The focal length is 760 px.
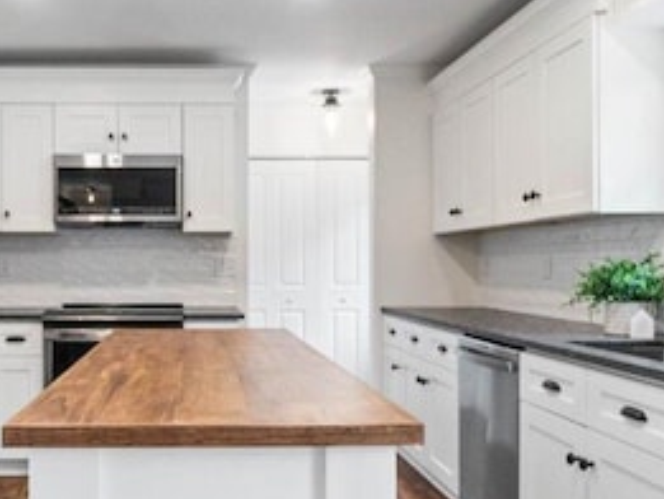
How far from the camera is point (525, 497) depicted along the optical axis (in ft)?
9.88

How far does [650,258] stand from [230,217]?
2468 mm

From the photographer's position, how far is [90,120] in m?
4.55

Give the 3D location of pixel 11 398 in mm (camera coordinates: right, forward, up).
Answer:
(-1837, 4152, -853)

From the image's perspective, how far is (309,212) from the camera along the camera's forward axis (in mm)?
6691

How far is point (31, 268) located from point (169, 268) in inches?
35.4

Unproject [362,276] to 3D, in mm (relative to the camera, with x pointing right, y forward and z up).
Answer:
(231, 6732, -234)

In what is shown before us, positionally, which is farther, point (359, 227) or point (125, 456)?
point (359, 227)

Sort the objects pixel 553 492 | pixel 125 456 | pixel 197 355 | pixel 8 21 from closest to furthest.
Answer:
pixel 125 456 → pixel 197 355 → pixel 553 492 → pixel 8 21

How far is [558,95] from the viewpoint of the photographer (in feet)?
11.4

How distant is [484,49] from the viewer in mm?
4246

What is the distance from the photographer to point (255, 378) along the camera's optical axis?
5.83 ft

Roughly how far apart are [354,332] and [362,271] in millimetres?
533

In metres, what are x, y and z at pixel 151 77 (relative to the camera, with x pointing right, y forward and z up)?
(-1.13, 4.62, 1.06)

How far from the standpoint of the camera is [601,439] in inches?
96.7

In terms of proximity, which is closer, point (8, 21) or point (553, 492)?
point (553, 492)

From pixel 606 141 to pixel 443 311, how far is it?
164cm

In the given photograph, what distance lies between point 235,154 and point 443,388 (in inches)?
75.9

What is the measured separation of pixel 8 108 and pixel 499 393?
3.26m

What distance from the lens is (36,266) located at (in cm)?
478

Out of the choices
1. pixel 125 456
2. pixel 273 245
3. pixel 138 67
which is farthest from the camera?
pixel 273 245

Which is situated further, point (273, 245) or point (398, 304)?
point (273, 245)

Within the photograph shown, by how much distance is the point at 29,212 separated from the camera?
14.8 feet
